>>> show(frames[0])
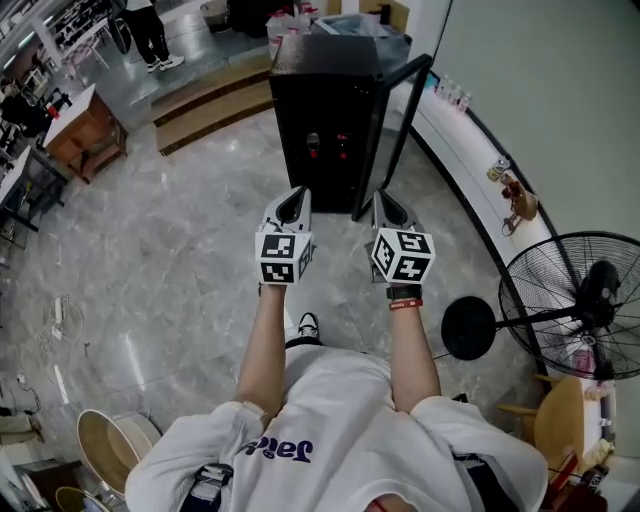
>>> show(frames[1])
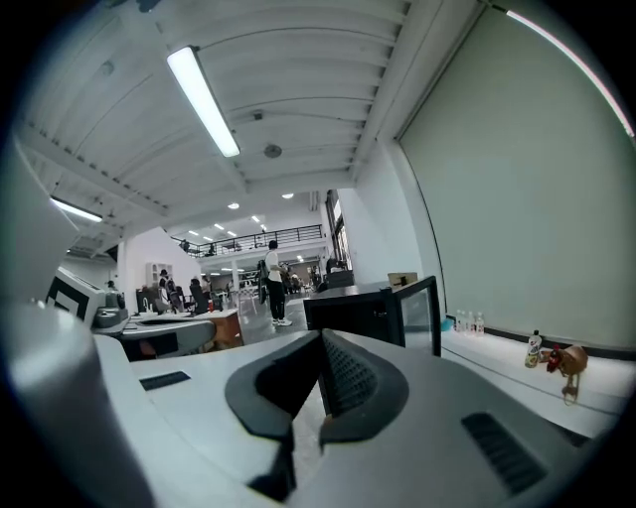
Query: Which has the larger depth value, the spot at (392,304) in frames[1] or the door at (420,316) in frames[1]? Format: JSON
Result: {"estimate": "door at (420,316) in frames[1]"}
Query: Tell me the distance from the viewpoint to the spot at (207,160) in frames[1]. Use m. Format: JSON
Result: {"estimate_m": 1.66}
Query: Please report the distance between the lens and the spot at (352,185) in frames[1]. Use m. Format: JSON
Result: {"estimate_m": 2.72}
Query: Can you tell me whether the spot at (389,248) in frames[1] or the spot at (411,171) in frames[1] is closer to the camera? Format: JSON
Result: {"estimate": "spot at (411,171) in frames[1]"}
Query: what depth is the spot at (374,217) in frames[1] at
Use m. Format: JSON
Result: {"estimate_m": 2.24}
